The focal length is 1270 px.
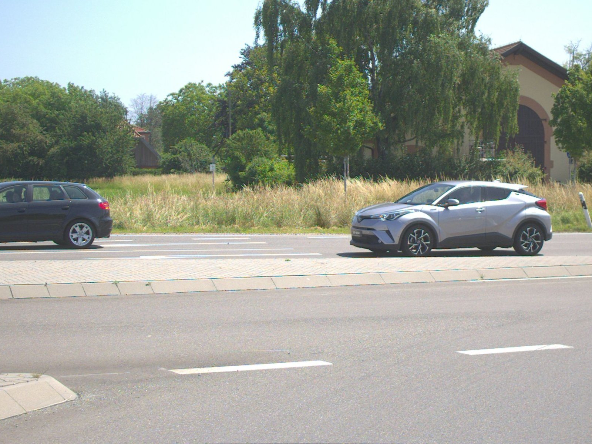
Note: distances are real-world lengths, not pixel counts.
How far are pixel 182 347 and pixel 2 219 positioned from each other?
14.2 meters

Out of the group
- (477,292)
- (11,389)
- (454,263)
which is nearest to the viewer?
(11,389)

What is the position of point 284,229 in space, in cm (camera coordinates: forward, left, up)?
(3398, 30, -19)

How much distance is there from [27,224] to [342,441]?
18.8 m

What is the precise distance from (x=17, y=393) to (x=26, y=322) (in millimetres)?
5726

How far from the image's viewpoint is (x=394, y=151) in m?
66.3

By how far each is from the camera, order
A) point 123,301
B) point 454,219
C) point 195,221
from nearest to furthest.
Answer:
point 123,301, point 454,219, point 195,221

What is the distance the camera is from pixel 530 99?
236ft

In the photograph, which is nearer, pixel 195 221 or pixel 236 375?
pixel 236 375

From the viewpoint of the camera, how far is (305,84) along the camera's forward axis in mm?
65468

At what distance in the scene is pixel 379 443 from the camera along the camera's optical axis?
310 inches

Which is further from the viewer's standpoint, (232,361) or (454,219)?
(454,219)

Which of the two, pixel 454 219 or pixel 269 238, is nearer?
pixel 454 219

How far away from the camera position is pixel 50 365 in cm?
1098

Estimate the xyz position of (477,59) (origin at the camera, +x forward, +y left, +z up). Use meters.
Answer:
(63.18, -9.02, 8.07)

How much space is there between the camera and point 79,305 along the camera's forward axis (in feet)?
52.3

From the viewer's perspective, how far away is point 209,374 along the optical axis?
10605 millimetres

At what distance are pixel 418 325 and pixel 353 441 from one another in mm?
6682

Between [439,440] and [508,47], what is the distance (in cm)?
6806

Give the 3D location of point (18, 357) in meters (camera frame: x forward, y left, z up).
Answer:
(11.42, 2.50, -1.21)

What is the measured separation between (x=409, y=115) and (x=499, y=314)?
46499 mm

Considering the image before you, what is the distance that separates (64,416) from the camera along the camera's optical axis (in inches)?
336

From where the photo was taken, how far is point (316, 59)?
2617 inches
